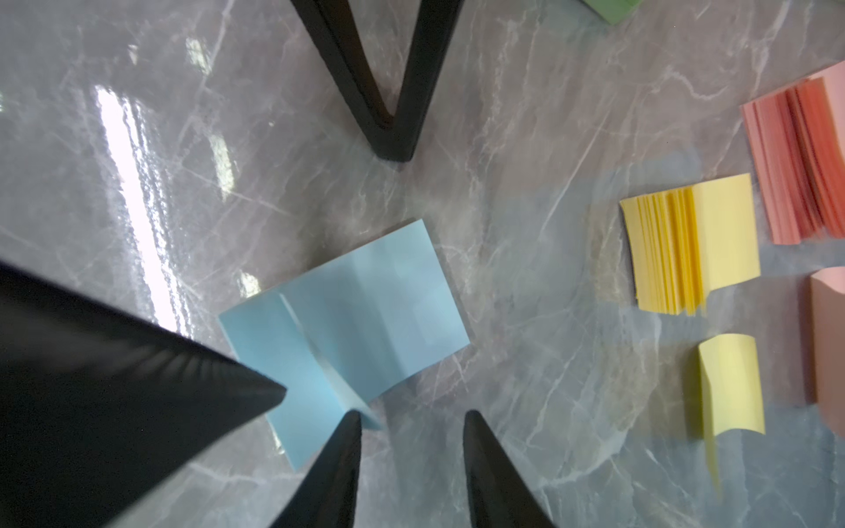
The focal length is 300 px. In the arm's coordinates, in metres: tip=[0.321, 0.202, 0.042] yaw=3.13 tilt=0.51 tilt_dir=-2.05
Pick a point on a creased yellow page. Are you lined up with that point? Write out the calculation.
Creased yellow page: pixel (732, 394)
Where the gripper would land: (397, 385)
Offset right in the picture ~ 0.187 m
Offset up in the picture ~ -0.019 m
Picture right, in the arm's axes = (cos(yaw), sin(yaw)) = (cos(3.13), sin(3.13)) = (-1.000, 0.012)
Picture up, in the arm's axes = (-sin(yaw), cos(yaw)) = (-0.012, -1.000)
Move = offset right * picture right + offset up * picture up = 0.187 * (-1.000, 0.012) + (-0.019) * (-0.012, -1.000) = (-0.187, 0.021) m
Target = tip + move = (0.321, 0.202) + (-0.187, 0.021) = (0.134, 0.223) m
Length of the move = sqrt((-0.187)**2 + 0.021**2) = 0.188 m
Lined up (within 0.02 m)? 0.188 >= 0.02, so no
